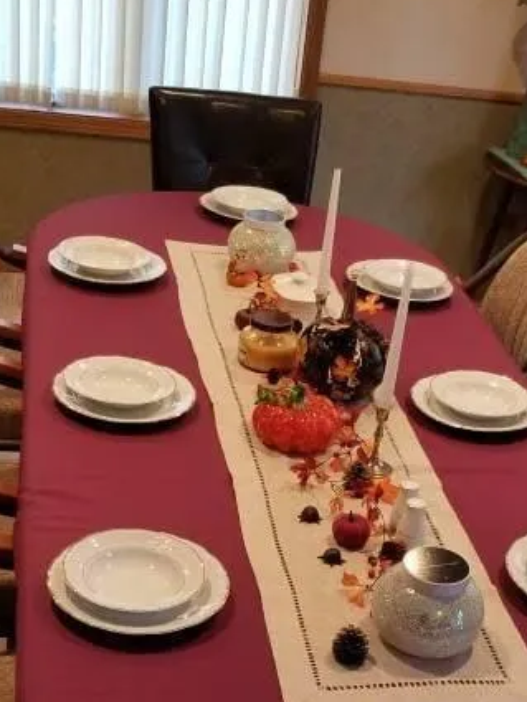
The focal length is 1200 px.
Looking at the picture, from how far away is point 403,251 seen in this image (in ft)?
9.65

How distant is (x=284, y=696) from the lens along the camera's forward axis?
138 centimetres

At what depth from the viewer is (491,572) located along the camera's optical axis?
169cm

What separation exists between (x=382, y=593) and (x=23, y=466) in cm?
64

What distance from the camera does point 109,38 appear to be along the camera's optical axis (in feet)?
14.1

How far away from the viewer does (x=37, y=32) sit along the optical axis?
13.9 feet

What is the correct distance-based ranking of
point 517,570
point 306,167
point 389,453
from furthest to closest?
point 306,167 > point 389,453 > point 517,570

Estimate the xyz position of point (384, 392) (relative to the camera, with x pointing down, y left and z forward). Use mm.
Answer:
(65, -187, 1868)

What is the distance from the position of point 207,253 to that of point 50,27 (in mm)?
1776

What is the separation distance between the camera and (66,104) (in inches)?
171

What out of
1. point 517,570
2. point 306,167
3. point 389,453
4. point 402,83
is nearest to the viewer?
point 517,570

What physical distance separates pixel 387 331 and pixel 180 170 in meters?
1.19

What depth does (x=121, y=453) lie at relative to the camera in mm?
1911

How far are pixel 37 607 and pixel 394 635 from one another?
45 centimetres

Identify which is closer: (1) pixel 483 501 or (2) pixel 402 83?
(1) pixel 483 501

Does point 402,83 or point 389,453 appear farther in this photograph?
point 402,83

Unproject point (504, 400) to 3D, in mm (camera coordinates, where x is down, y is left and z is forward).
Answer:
(90, -436, 2168)

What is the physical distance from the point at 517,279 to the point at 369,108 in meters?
1.68

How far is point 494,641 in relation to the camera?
153cm

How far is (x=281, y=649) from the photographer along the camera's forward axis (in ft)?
4.81

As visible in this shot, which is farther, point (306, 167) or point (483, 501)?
point (306, 167)

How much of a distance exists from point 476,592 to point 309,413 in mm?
538

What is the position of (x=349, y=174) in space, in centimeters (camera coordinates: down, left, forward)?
(-63, -32, 452)
